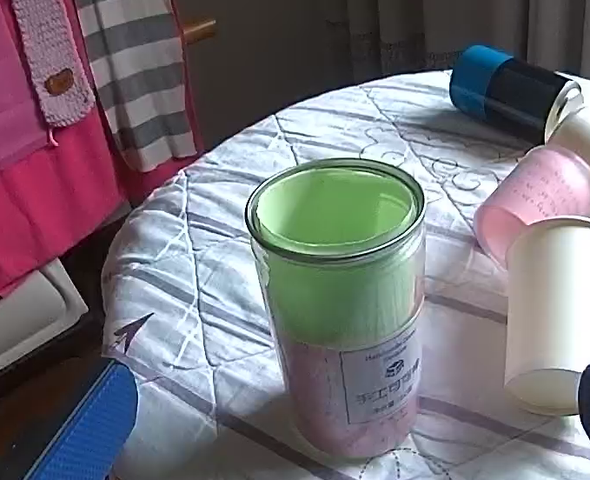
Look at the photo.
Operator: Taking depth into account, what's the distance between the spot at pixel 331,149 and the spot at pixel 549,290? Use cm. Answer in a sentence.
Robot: The distance of the spot at pixel 331,149 from the spot at pixel 549,290 is about 26.6 centimetres.
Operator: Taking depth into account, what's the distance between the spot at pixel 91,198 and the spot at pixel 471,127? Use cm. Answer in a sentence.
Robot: The distance of the spot at pixel 91,198 from the spot at pixel 471,127 is about 86.0 centimetres.
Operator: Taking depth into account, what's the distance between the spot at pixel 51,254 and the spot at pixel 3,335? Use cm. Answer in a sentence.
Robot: The distance of the spot at pixel 51,254 from the spot at pixel 3,335 is about 24.5 centimetres.
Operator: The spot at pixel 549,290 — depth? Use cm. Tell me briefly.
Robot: The depth of the spot at pixel 549,290 is 23.7 centimetres.
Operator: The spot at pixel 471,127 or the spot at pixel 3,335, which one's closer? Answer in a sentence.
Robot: Of the spot at pixel 3,335 and the spot at pixel 471,127, the shallower in depth is the spot at pixel 471,127.
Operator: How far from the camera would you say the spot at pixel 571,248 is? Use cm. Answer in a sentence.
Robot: The spot at pixel 571,248 appears at a camera distance of 24.5 centimetres.
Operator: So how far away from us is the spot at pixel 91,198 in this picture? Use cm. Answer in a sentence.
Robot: The spot at pixel 91,198 is at a depth of 108.1 centimetres.
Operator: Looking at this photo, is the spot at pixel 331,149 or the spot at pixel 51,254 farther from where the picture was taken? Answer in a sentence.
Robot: Of the spot at pixel 331,149 and the spot at pixel 51,254, the one sitting further away is the spot at pixel 51,254.
